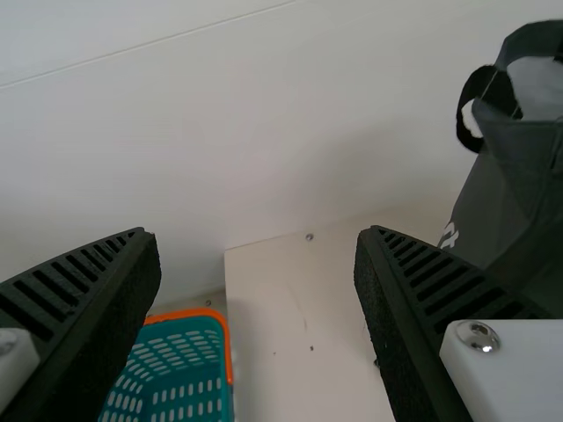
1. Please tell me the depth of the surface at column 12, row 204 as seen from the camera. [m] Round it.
Roughly 0.52m
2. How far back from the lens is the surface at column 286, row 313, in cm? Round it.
Roughly 57cm
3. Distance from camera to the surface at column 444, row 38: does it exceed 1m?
No
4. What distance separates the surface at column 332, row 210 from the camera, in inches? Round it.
Roughly 25in
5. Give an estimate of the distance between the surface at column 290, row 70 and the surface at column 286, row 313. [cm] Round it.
Roughly 38cm
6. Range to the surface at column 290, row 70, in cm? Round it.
Roughly 45cm
